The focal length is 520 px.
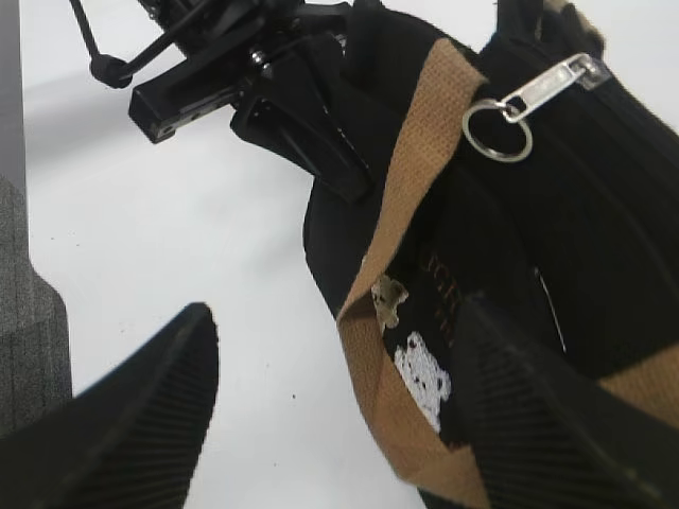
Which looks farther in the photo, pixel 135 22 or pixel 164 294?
pixel 135 22

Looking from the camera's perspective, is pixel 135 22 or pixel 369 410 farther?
pixel 135 22

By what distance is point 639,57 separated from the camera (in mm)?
433

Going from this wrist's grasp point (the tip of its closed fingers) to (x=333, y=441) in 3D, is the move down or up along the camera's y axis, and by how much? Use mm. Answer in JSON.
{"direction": "down", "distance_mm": 95}

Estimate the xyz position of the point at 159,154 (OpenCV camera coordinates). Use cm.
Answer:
(-15.6, -6.9, 44.7)

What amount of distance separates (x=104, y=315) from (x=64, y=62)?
305 millimetres

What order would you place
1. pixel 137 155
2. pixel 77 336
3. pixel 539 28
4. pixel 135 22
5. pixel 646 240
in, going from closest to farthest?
pixel 646 240 → pixel 539 28 → pixel 77 336 → pixel 137 155 → pixel 135 22

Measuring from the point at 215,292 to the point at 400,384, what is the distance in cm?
16.1

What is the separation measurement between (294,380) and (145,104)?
186 mm

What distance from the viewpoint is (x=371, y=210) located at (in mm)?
265

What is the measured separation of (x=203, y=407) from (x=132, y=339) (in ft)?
0.908

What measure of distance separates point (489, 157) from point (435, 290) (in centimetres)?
6.9

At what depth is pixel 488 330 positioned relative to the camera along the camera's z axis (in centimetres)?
10.1

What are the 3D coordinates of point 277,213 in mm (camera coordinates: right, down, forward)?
(-49, -17, 397)

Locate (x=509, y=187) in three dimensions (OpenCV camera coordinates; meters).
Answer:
(0.062, -0.018, 0.194)

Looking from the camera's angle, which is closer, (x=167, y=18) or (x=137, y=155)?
(x=167, y=18)

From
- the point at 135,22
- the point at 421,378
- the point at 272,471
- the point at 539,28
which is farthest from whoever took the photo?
the point at 135,22

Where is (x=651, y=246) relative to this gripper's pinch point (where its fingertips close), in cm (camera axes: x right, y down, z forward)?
(9.1, -2.2, 3.1)

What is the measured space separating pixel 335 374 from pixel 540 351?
24.4cm

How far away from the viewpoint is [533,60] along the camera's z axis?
0.582 ft

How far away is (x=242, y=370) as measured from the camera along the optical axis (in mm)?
336

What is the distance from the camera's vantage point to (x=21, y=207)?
0.436 m

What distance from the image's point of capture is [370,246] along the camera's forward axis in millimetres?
250

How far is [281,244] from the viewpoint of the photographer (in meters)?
0.383

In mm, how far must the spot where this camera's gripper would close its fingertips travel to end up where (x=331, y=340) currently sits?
221

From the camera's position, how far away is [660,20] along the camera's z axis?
45.4 centimetres

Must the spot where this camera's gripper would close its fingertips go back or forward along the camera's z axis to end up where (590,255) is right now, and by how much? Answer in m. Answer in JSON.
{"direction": "forward", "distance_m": 0.048}
